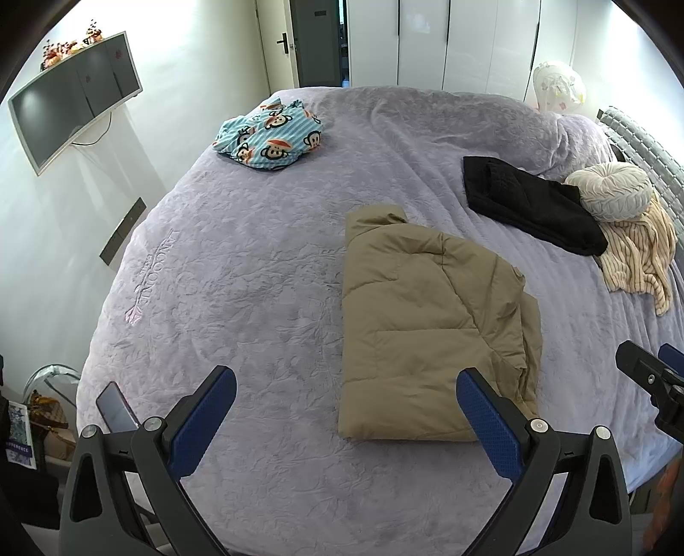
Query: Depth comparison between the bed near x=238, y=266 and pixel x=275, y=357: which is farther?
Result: The bed near x=238, y=266
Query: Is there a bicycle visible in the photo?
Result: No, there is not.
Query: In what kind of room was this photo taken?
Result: The photo was taken in a bedroom.
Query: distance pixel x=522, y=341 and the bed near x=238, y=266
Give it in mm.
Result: Approximately 551mm
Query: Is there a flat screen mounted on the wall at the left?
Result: Yes, there is.
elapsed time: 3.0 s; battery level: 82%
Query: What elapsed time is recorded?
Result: 3.0 s
